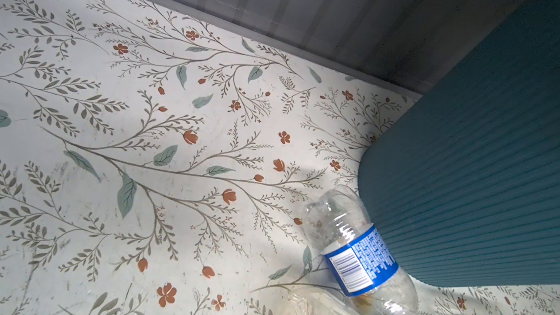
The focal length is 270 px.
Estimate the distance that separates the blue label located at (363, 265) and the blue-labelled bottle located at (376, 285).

0.019 m.

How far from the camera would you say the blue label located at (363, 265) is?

0.243 m.

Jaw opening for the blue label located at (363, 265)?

0.052 m.

